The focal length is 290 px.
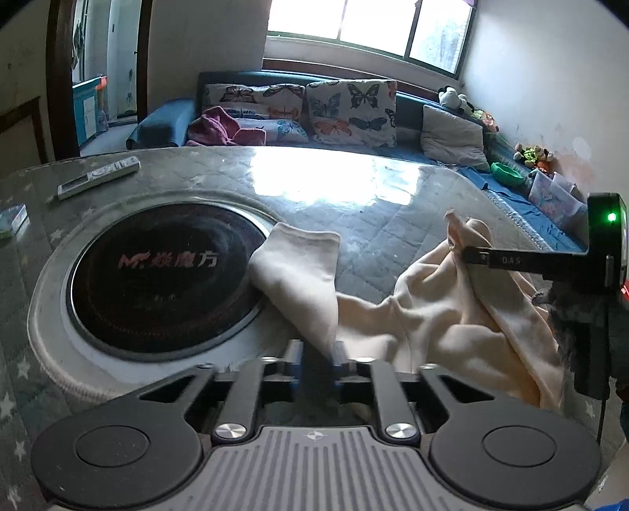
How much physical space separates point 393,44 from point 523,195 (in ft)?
5.70

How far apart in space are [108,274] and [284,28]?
2520 mm

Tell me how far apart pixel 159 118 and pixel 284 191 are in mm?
1021

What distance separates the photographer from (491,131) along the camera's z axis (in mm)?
1839

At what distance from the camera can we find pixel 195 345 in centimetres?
20.4

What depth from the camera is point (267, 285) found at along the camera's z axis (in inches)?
9.40

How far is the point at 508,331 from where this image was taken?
0.24 m

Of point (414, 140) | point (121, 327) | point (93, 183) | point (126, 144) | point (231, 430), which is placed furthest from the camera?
point (414, 140)

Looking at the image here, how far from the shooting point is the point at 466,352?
0.732ft

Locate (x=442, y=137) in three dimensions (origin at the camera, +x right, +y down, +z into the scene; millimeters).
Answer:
(893, -984, 1749)

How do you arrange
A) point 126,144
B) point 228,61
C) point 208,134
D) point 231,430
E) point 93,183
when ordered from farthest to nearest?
point 228,61 > point 208,134 > point 126,144 > point 93,183 > point 231,430

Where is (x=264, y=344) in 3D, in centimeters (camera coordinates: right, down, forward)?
(-3.9, 5.1, 21.4)

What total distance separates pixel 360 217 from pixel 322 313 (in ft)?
0.69

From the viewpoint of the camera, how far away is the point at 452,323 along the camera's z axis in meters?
0.25

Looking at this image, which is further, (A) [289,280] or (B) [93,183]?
(B) [93,183]

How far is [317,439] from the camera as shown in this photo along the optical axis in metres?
0.06

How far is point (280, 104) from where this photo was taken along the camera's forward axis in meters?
1.44

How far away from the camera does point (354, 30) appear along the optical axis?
5.950 feet

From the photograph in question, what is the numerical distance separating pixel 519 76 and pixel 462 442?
2764 mm

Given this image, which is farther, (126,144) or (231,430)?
(126,144)

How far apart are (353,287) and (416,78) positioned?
2.75 m

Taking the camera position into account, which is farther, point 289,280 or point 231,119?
point 231,119

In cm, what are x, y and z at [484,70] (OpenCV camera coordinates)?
(156.5, -191.4, 183.9)
